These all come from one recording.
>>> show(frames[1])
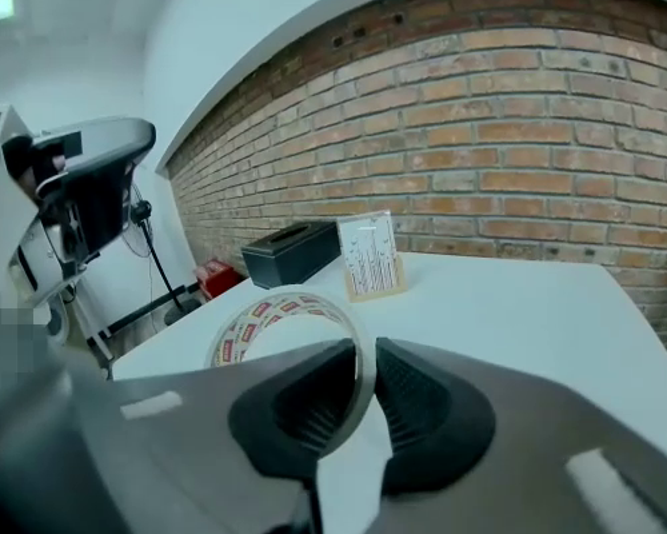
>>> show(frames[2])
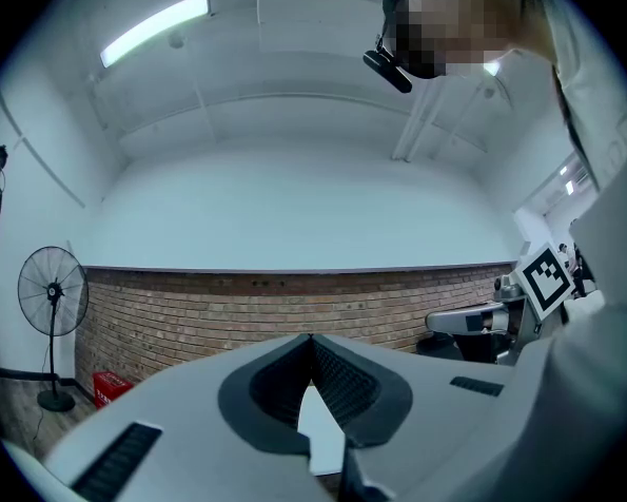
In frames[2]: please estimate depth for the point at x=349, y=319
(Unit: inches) 40.3 in
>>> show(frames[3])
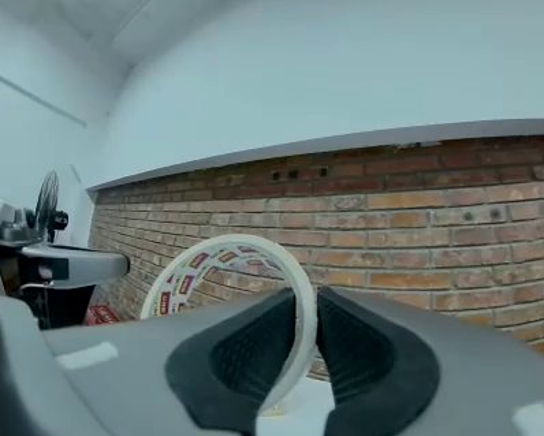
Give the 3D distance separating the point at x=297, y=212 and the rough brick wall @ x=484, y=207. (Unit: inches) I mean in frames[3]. 24.3 in
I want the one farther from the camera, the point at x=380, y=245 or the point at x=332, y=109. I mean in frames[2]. The point at x=332, y=109
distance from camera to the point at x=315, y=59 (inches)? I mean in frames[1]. 18.4 in
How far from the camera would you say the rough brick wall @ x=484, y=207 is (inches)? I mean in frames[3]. 16.5 in
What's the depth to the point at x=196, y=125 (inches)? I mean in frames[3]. 37.5 in
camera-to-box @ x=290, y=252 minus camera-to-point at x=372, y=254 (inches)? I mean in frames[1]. 2.6 in
